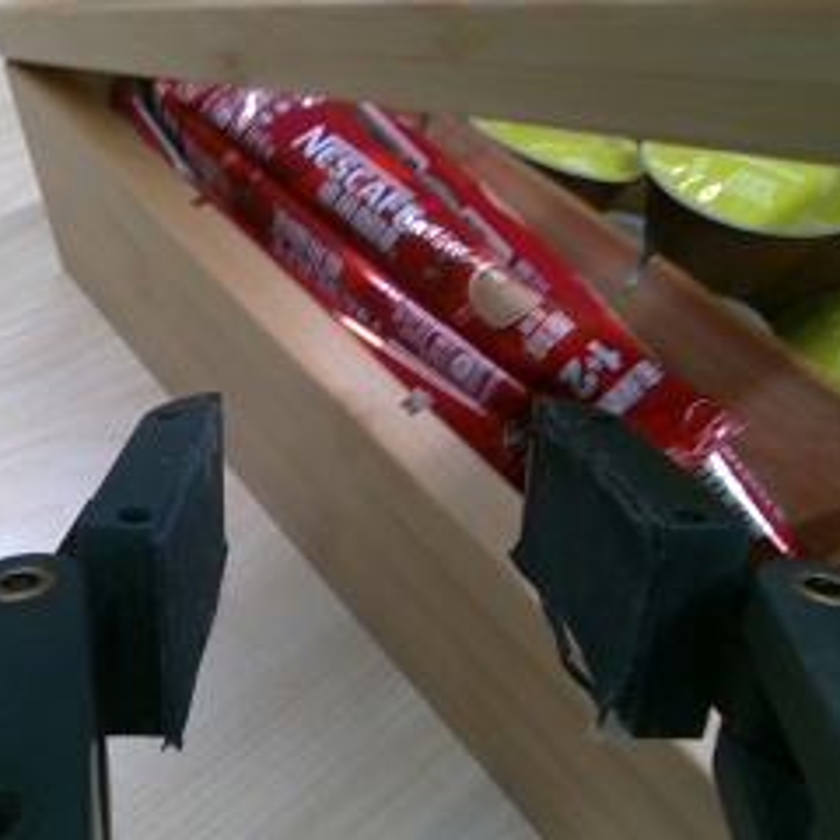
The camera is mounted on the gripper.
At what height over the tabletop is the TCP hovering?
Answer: I'd estimate 0.090 m.
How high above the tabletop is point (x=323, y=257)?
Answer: It's 0.069 m up.
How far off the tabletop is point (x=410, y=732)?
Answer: It's 0.000 m up.
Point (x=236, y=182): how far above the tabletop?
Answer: It's 0.069 m up.
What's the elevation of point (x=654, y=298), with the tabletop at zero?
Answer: Its height is 0.069 m.
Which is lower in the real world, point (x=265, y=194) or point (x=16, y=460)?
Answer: Point (x=16, y=460) is lower.
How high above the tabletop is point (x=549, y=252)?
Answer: Its height is 0.068 m.
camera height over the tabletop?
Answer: It's 0.185 m up.
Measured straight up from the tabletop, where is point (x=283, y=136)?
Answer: Its height is 0.079 m.
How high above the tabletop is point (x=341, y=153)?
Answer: Its height is 0.081 m.
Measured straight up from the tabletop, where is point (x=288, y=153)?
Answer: Its height is 0.078 m.
